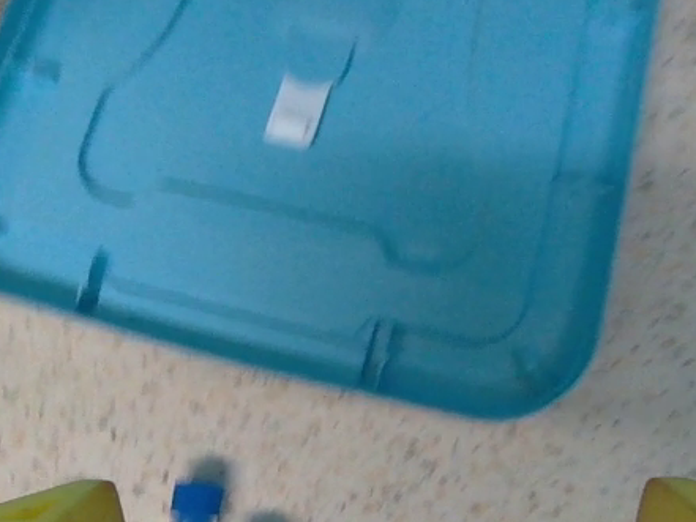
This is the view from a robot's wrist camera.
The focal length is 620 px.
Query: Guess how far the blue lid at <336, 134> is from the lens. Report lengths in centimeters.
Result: 23.6 cm
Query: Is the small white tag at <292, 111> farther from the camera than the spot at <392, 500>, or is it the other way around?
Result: The small white tag at <292, 111>
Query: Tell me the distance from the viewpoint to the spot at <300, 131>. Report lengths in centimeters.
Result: 23.8 cm
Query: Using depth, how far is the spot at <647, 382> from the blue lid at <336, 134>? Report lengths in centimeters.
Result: 14.2 cm
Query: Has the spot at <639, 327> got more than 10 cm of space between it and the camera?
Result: Yes
